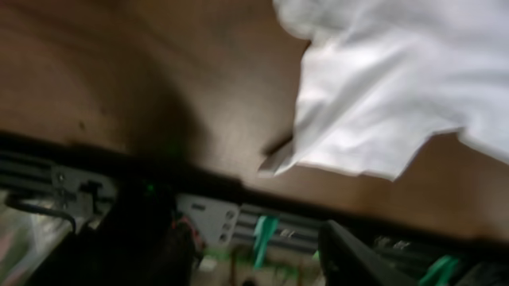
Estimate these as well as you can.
To be level with the creased T-shirt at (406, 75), the gripper must still advance 16 cm.
For the TCP to aim directly at the creased T-shirt, the required in-plane correction is 13 cm to the right and 3 cm up.
